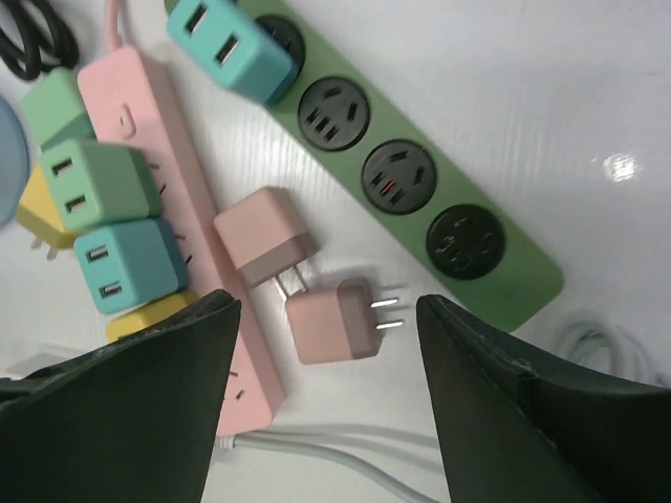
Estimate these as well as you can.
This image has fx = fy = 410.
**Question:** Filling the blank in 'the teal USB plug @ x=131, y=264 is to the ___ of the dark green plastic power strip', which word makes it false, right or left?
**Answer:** right

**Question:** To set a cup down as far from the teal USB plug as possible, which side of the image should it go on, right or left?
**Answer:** right

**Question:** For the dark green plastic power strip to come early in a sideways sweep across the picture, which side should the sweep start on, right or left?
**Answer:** right

